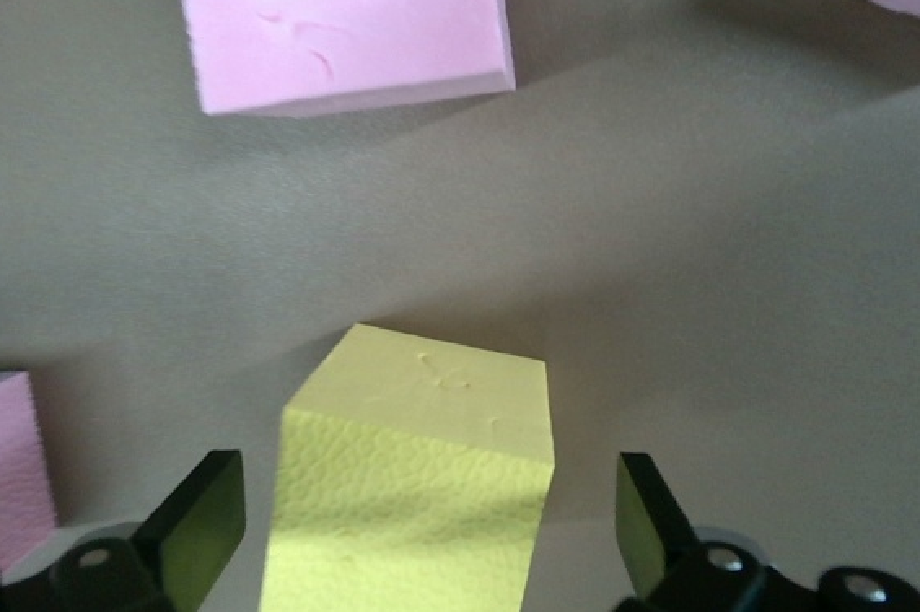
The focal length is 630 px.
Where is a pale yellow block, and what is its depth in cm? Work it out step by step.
Position in the image: (417, 489)
Edges: (277, 475), (543, 507)
Size in the image = sqrt((543 - 277)^2 + (507 - 475)^2) = 268 px
True size ≈ 5.8 cm
Depth = focal length * true size / size in the image = 630 * 5.8 / 268 = 13.6 cm
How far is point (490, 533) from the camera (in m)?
0.14
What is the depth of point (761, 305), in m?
0.18
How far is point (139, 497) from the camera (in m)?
0.21
